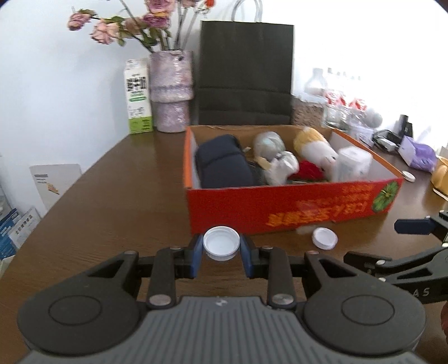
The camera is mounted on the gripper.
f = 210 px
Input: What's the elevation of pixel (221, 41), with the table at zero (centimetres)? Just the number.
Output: 26.2
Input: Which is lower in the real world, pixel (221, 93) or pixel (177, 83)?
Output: pixel (221, 93)
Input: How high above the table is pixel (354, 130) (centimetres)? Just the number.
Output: 4.6
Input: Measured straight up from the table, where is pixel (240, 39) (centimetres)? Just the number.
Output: 26.8
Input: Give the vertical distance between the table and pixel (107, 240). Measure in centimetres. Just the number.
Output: 0.0
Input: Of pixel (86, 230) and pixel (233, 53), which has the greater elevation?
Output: pixel (233, 53)
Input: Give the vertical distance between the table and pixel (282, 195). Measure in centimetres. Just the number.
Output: 6.1
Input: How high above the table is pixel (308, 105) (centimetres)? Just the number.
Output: 9.5
